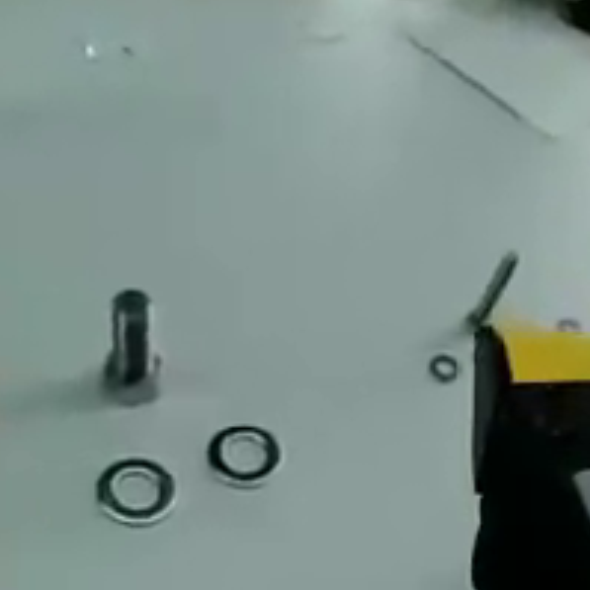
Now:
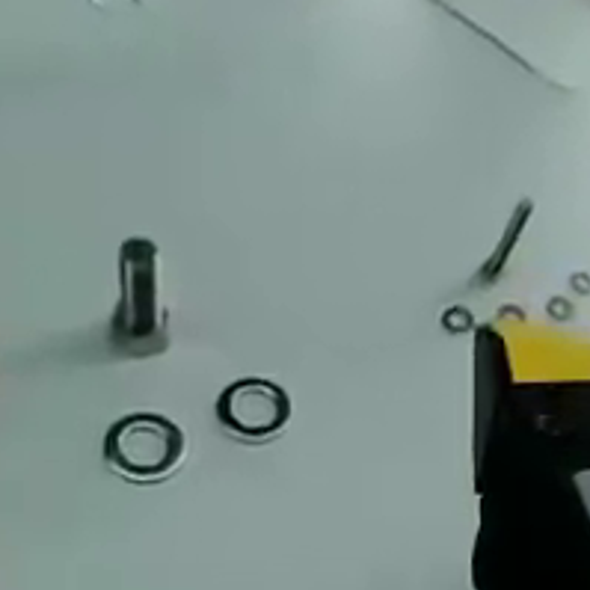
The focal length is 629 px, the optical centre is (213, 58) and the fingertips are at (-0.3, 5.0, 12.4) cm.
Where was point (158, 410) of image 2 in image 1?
[150, 456]
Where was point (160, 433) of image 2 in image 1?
[152, 478]
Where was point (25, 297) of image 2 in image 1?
[18, 343]
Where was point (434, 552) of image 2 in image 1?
[424, 589]
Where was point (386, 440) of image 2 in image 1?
[376, 483]
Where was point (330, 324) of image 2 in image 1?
[319, 372]
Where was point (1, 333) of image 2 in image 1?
out of view
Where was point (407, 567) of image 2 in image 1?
out of view
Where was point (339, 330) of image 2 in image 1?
[328, 378]
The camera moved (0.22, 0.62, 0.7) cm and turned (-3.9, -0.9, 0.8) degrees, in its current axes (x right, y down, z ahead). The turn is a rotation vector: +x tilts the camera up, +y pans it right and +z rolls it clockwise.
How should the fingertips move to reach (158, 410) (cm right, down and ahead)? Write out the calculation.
Match in image 1: (150, 456)
Lens distortion: too large to triangulate
Depth ≈ 26.3 cm
Right of the camera ≈ -2.6 cm
Down from the camera ≈ 16.6 cm
From the fingertips = (right, down, depth) − fingertips = (-2.6, 16.6, 26.3) − (-0.3, 5.0, 12.4) = (-2.3, 11.6, 13.9) cm
Would the fingertips close on that exact spot? no
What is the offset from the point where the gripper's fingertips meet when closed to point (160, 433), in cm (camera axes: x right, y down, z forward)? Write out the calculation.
Match in image 1: (152, 478)
Lens distortion: too large to triangulate
Depth ≈ 25.2 cm
Right of the camera ≈ -2.4 cm
Down from the camera ≈ 17.3 cm
From the fingertips = (right, down, depth) − fingertips = (-2.4, 17.3, 25.2) − (-0.3, 5.0, 12.4) = (-2.1, 12.3, 12.8) cm
Would the fingertips close on that exact spot? no
